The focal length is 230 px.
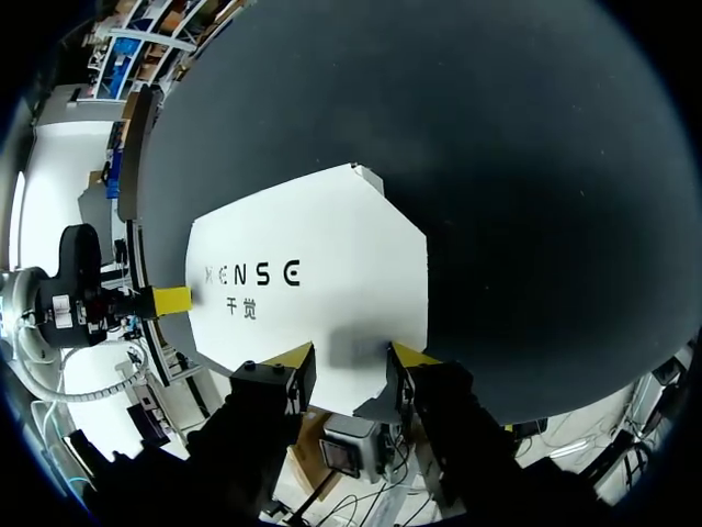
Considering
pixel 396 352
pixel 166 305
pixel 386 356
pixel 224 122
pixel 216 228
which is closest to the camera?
pixel 396 352

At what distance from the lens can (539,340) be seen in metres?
0.11

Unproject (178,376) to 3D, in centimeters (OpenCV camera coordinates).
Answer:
(-98.2, 62.6, 90.2)

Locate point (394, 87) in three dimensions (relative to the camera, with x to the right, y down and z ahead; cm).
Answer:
(3.0, -13.1, 13.3)

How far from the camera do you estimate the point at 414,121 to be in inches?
5.20

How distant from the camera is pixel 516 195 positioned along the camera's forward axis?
110 mm

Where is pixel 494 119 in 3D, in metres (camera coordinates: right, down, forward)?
(0.091, -0.094, 0.107)

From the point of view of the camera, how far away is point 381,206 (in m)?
0.12

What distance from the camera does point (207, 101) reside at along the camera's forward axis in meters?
0.25

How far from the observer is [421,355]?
3.63 inches

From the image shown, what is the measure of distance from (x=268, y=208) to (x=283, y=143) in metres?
0.08

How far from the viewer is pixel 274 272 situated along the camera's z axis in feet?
0.47

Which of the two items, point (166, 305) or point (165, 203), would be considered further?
point (165, 203)

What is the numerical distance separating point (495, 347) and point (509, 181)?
10.7cm

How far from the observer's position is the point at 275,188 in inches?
5.84

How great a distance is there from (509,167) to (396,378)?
0.441 ft

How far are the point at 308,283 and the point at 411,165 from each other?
10.0 cm

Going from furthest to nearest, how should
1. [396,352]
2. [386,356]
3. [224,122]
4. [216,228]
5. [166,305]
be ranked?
[224,122]
[216,228]
[166,305]
[386,356]
[396,352]

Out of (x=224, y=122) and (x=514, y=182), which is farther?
(x=224, y=122)

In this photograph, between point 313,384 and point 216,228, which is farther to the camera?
point 216,228

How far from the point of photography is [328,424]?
858 millimetres

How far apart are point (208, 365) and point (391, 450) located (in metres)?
1.00
